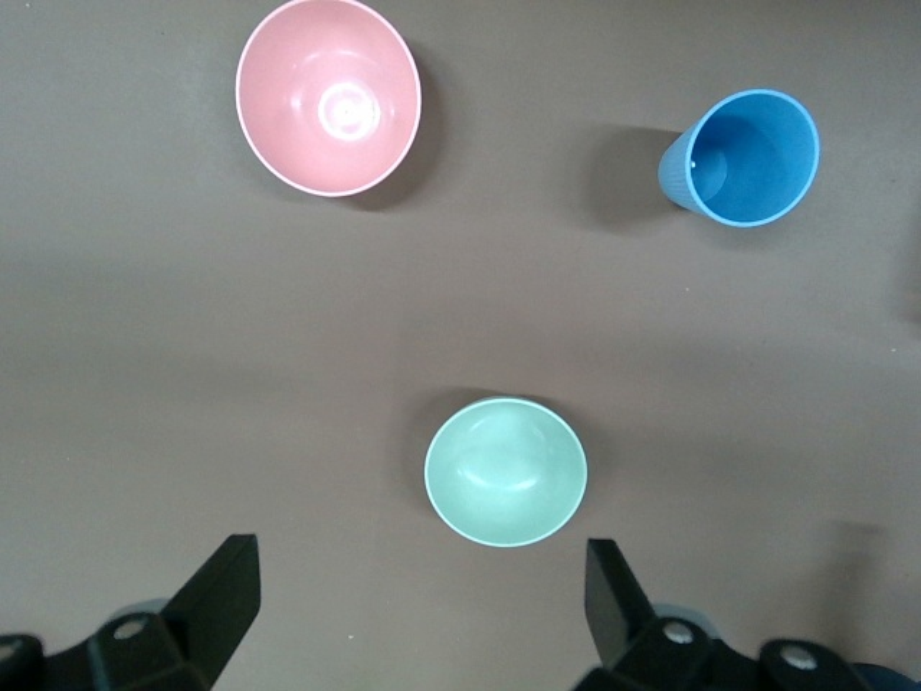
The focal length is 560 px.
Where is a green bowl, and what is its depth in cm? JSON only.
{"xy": [505, 472], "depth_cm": 51.5}
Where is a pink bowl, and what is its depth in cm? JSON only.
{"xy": [328, 95], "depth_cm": 44.1}
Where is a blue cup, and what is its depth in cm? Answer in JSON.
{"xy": [741, 160], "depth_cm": 42.3}
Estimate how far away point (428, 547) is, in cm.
54.5
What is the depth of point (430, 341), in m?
0.50
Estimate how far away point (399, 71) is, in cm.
41.0
